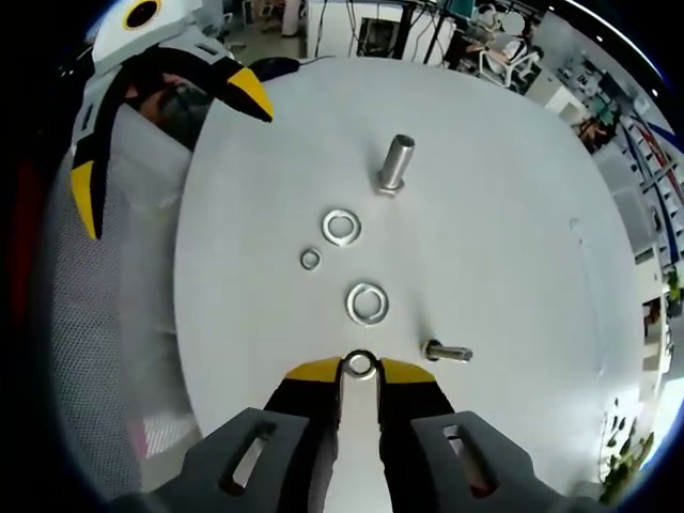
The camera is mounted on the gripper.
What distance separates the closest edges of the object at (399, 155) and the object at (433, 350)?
0.134 meters
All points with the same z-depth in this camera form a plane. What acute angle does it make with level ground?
19 degrees
